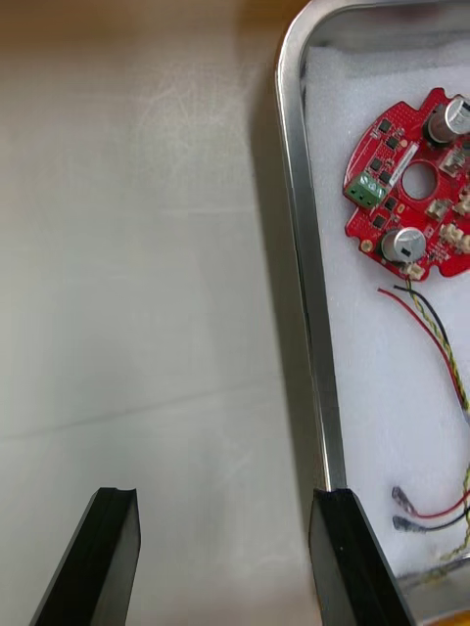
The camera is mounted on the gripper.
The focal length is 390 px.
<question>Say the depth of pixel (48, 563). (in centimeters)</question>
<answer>about 20.6 centimeters</answer>
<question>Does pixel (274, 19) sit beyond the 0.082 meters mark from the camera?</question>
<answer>yes</answer>
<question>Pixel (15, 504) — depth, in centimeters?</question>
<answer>about 19.6 centimeters</answer>
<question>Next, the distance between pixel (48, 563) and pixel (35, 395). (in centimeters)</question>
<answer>about 9.6 centimeters</answer>
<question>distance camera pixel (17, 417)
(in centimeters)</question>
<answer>about 18.9 centimeters</answer>
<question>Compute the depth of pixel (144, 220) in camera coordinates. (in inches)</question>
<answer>about 7.2 inches</answer>
